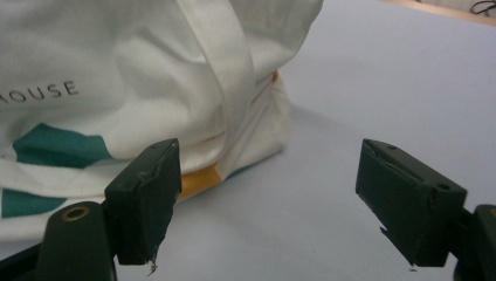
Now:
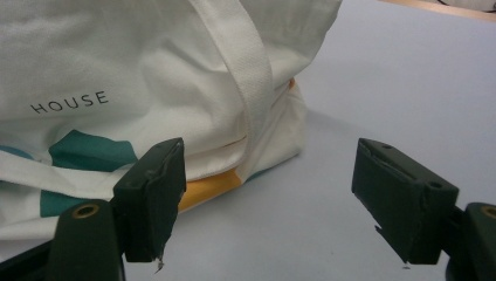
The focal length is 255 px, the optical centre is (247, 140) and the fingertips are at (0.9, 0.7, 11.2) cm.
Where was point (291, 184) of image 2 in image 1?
[274, 181]
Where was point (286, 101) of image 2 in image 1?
[269, 95]
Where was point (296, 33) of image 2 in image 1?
[280, 24]
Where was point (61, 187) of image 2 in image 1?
[26, 185]
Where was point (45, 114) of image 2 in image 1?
[5, 105]
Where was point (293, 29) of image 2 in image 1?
[276, 19]
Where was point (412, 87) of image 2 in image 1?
[399, 84]
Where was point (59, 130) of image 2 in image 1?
[23, 123]
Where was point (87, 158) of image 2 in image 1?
[55, 154]
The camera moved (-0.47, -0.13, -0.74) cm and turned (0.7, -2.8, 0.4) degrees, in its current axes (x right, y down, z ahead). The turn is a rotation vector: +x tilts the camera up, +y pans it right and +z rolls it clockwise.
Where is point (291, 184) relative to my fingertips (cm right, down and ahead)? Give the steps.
Same point in image 1: (274, 181)
Lens distortion: small
Without the rotation = (274, 181) rotated by (-0.7, 2.8, -0.4) degrees = (287, 184)
Shift in x = 287 - 291 = -4 px, too small to triangulate
Estimated depth ≈ 20.6 cm
Right of the camera = (x - centre x) · depth / focal length = (291 - 247) · 20.6 / 255 = 3.6 cm
Down from the camera = (y - centre y) · depth / focal length = (184 - 140) · 20.6 / 255 = 3.6 cm
From the fingertips = (right, down, depth) - fingertips = (3.6, 3.6, 20.6) - (0.9, 0.7, 11.2) = (2.7, 2.9, 9.4) cm
If I closed now, would that point be between the fingertips? no
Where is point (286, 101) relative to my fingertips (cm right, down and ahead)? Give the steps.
Same point in image 1: (269, 95)
Lens distortion: small
Without the rotation = (269, 95) rotated by (-0.7, 2.8, -0.4) degrees = (281, 98)
Shift in x = 281 - 286 = -5 px, too small to triangulate
Estimated depth ≈ 22.2 cm
Right of the camera = (x - centre x) · depth / focal length = (286 - 247) · 22.2 / 255 = 3.4 cm
Down from the camera = (y - centre y) · depth / focal length = (101 - 140) · 22.2 / 255 = -3.4 cm
From the fingertips = (right, down, depth) - fingertips = (3.4, -3.4, 22.2) - (0.9, 0.7, 11.2) = (2.5, -4.1, 11.0) cm
If I closed now, would that point be between the fingertips? no
